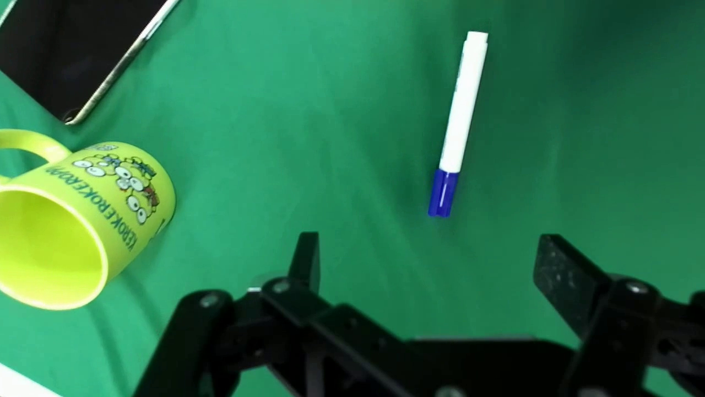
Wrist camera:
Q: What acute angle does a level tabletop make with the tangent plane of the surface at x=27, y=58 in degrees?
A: 0
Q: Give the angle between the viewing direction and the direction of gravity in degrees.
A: 24
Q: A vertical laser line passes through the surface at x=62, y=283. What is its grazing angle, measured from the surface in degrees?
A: 11
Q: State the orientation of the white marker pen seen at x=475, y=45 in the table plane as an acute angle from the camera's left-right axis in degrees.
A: 82
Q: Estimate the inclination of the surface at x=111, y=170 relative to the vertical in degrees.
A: 0
